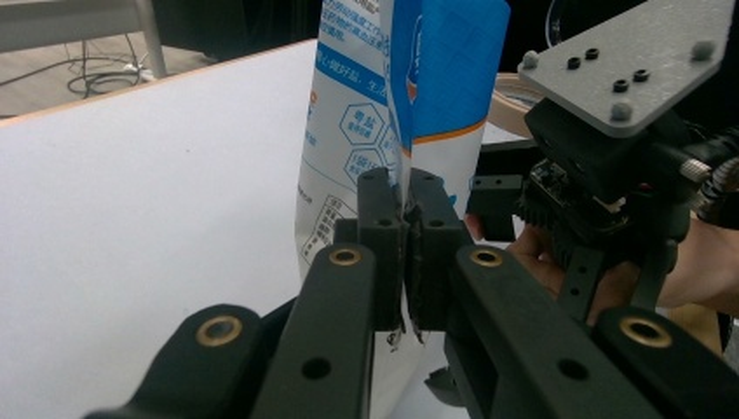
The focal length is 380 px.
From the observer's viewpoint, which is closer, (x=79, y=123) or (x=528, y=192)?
(x=528, y=192)

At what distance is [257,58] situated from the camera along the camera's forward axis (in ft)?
1.653

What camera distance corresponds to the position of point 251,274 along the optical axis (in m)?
0.233

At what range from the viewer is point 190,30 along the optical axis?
5.952ft

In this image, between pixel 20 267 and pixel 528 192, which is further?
pixel 20 267

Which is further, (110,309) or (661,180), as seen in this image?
(110,309)

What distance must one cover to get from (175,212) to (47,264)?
7.5cm

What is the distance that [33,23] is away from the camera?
1285mm

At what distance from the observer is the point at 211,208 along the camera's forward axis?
27.3cm

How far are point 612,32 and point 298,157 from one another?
0.253m

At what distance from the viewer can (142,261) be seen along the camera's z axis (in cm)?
22.9

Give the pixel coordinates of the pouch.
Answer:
[401,105]

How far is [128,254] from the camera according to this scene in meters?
0.231

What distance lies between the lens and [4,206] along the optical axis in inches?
9.67

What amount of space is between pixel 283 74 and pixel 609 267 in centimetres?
43.0

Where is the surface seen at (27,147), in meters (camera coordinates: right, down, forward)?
(-0.269, -0.049, 0.295)

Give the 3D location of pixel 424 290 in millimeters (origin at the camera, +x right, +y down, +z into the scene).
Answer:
(12, 18, 86)

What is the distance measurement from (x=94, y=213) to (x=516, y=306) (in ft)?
0.929
